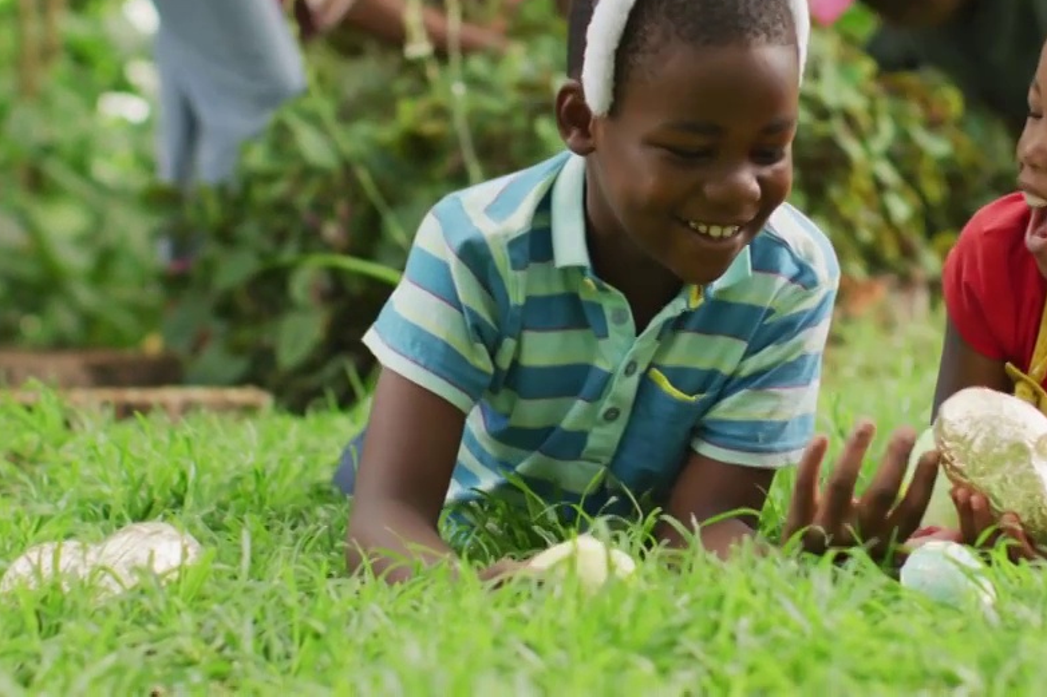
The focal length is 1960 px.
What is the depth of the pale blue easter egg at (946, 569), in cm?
207.8
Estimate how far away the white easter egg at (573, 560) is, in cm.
208.8
